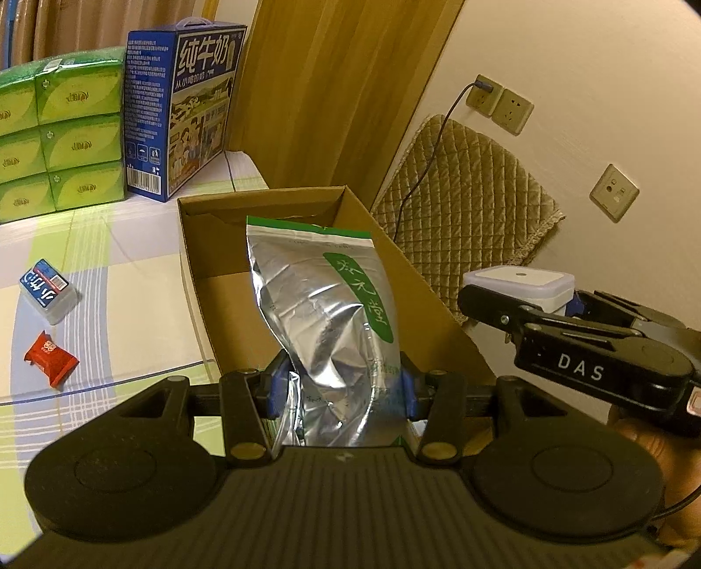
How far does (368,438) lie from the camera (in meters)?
0.11

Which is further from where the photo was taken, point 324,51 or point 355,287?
point 324,51

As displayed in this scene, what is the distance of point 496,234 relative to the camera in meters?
0.64

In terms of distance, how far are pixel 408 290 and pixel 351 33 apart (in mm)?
564

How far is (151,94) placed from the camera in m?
0.34

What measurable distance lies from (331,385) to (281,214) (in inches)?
11.32

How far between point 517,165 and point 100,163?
75.3 centimetres

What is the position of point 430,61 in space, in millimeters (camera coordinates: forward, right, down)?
(688, 220, -563)

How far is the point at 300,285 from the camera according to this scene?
0.14 m

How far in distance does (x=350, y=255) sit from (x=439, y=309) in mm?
175

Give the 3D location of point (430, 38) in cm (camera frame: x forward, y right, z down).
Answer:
(63.1, 21.2, -59.6)

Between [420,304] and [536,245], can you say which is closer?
[420,304]

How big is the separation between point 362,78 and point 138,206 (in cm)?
54.5

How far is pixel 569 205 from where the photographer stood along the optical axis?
1.798 ft

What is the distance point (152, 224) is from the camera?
1.396ft

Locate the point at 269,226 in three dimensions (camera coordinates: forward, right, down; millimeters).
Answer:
(162, -38, -27)

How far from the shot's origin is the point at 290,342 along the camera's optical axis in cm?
12.8

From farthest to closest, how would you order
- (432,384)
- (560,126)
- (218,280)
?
(560,126)
(218,280)
(432,384)

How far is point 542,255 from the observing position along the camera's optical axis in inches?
24.62

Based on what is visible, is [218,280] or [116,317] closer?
[116,317]

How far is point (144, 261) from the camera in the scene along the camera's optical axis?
378 mm

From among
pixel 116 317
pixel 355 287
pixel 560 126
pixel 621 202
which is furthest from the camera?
pixel 560 126

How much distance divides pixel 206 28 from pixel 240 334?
42.7 cm
